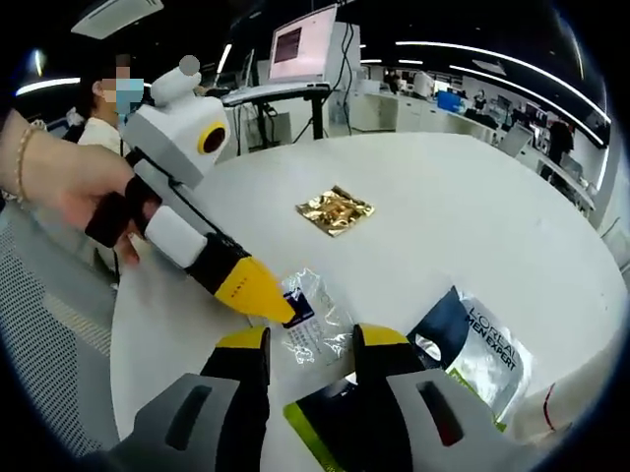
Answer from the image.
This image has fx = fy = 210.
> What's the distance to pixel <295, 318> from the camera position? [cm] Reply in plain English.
Looking through the camera, pixel <295, 318> is about 13.2 centimeters away.
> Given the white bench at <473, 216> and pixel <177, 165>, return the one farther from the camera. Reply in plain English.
Of the two, the white bench at <473, 216> and pixel <177, 165>, the farther is the white bench at <473, 216>.
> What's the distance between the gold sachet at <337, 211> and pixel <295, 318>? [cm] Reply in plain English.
In the real scene, the gold sachet at <337, 211> and pixel <295, 318> are separated by 12.6 centimeters, point to point.
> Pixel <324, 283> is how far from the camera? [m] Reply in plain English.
Measured from the camera, pixel <324, 283> is 0.154 meters away.
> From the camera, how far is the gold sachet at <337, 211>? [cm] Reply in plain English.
In camera coordinates, the gold sachet at <337, 211> has a depth of 22.1 centimeters.
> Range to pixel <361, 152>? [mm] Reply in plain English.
Measured from the camera, pixel <361, 152> is 367 millimeters away.
